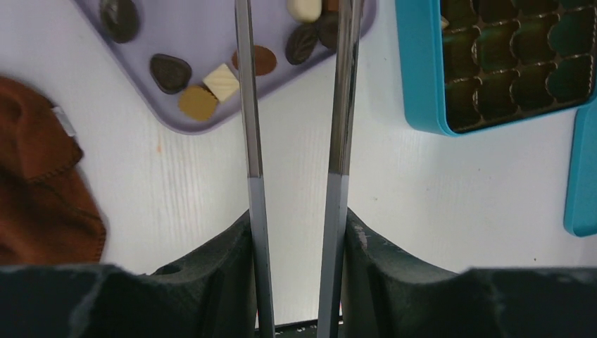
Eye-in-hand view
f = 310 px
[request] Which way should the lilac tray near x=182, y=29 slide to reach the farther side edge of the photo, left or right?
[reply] right
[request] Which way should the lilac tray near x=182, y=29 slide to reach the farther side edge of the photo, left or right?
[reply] right
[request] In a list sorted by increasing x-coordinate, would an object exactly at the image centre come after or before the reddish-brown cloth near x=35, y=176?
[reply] after
